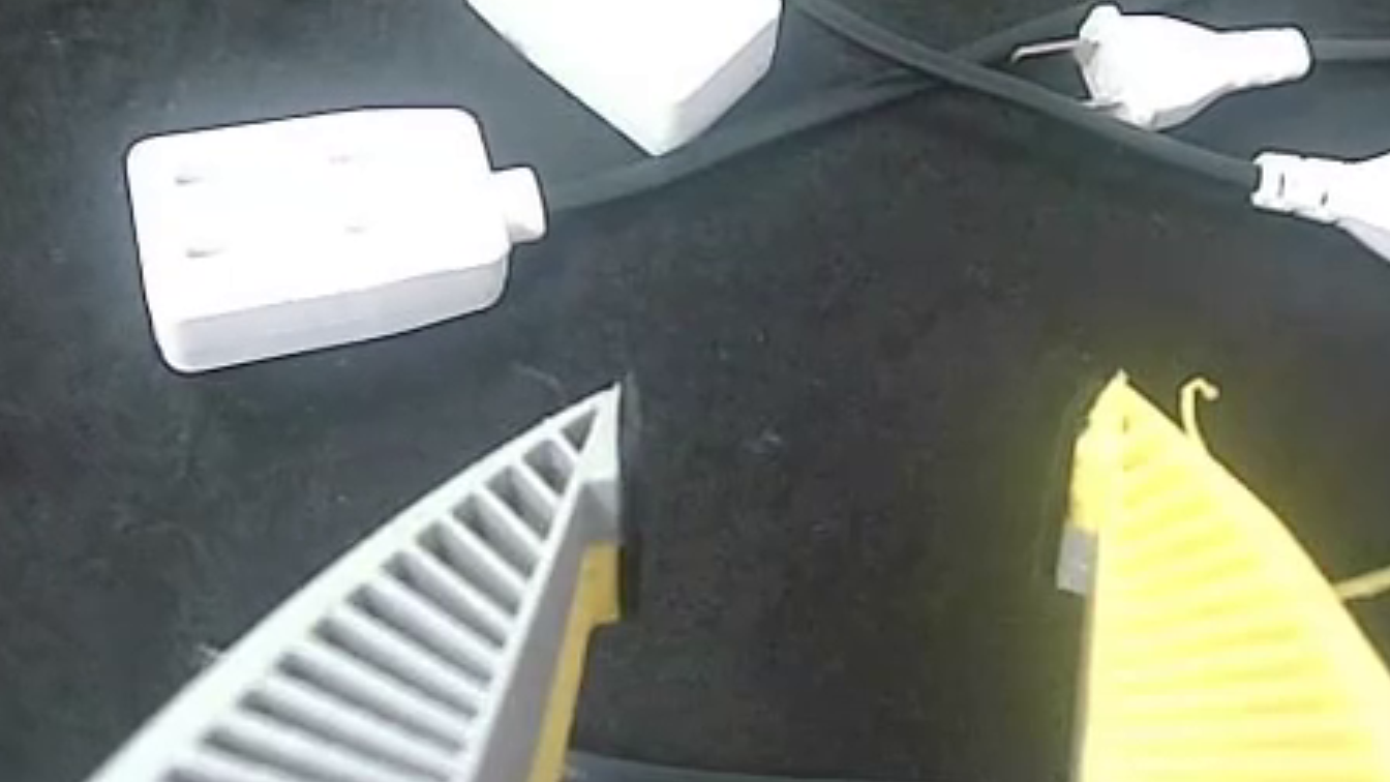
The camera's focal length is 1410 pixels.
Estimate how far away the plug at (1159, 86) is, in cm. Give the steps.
True size ≈ 2.1 cm
Edges: (1154, 130), (1169, 16)
Size in pixels = √((1169 − 1154)² + (130 − 16)²) = 115 px
Depth = focal length × true size ÷ size in pixels = 1410 × 2.1 ÷ 115 = 25.7 cm
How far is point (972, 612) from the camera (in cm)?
19.8
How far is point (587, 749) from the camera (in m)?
0.183
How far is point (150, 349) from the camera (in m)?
0.200
